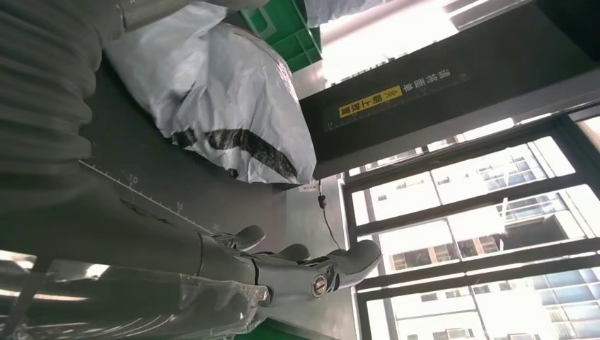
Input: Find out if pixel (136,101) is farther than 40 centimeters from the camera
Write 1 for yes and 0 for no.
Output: 0
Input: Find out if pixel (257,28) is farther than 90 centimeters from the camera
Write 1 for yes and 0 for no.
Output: 0
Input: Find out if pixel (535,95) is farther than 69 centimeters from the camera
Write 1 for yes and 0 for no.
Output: 0
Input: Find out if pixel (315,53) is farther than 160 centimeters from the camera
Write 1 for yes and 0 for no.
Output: 0
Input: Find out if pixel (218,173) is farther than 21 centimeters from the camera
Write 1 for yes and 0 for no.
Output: 1
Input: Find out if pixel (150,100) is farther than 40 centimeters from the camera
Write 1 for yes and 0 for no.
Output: 0
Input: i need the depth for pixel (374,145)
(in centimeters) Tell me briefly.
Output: Approximately 41.6 centimeters.
